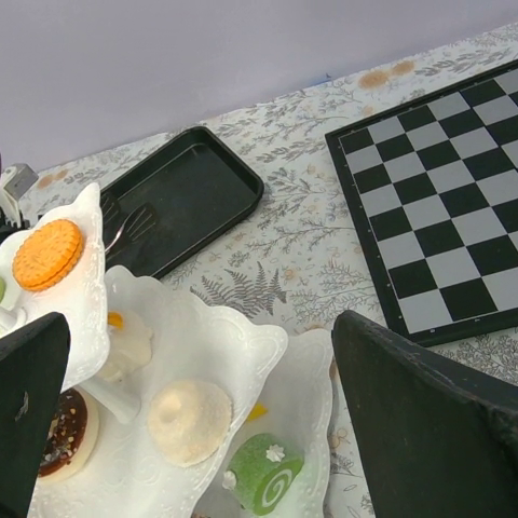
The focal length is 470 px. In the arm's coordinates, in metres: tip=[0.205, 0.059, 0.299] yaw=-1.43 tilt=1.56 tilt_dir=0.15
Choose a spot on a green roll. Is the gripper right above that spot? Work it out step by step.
Green roll: at (267, 463)
Where the gripper would land: (369, 503)
Offset right in the picture ≈ -0.067 m
Offset up in the picture ≈ 0.030 m
Picture right, in the arm's axes = (cos(yaw), sin(yaw)) = (cos(-1.43), sin(-1.43)) = (0.140, -0.990)
Picture up, in the arm's axes = (-sin(yaw), cos(yaw)) = (0.990, 0.140)
Move = offset right * picture right + offset up * picture up = -0.067 * (0.140, -0.990) + 0.030 * (0.990, 0.140) = (0.020, 0.071) m
Target = tip + move = (0.205, 0.059) + (0.020, 0.071) = (0.225, 0.130) m
Length of the move = sqrt(0.020^2 + 0.071^2) = 0.074 m
Lined up (within 0.02 m)? 0.074 >= 0.02, so no
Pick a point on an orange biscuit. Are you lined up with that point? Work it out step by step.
Orange biscuit: at (48, 256)
Where the gripper would land: (369, 503)
Offset right in the picture ≈ -0.116 m
Offset up in the picture ≈ 0.095 m
Picture right, in the arm's axes = (cos(yaw), sin(yaw)) = (cos(-1.43), sin(-1.43)) = (0.140, -0.990)
Picture up, in the arm's axes = (-sin(yaw), cos(yaw)) = (0.990, 0.140)
Move = offset right * picture right + offset up * picture up = -0.116 * (0.140, -0.990) + 0.095 * (0.990, 0.140) = (0.078, 0.128) m
Target = tip + move = (0.205, 0.059) + (0.078, 0.128) = (0.283, 0.187) m
Length of the move = sqrt(0.078^2 + 0.128^2) = 0.150 m
Lined up (within 0.02 m)? 0.150 >= 0.02, so no
